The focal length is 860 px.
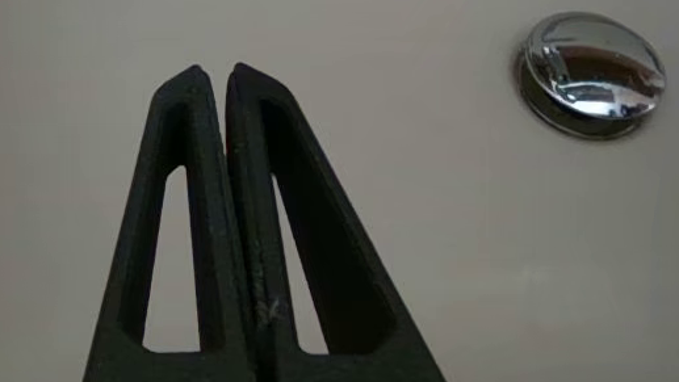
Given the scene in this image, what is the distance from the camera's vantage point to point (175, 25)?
42.8 cm

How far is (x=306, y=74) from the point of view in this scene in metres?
0.444

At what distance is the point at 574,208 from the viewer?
444 mm

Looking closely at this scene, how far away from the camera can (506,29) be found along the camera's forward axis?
0.494 m

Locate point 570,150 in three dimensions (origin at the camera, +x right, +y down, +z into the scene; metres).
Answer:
(0.112, -0.021, 0.462)

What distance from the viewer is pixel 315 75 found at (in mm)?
445

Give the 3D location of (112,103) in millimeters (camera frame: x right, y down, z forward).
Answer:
(-104, -40, 382)

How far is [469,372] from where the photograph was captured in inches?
15.22

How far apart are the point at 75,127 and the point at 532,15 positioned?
273 mm

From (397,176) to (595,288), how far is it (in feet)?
0.328

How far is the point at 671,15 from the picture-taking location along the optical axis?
0.519 meters

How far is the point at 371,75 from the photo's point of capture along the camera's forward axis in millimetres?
455

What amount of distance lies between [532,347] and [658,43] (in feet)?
0.668

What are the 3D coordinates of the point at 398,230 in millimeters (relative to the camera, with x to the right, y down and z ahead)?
(25, 18, 413)

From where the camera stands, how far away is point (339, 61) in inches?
17.88
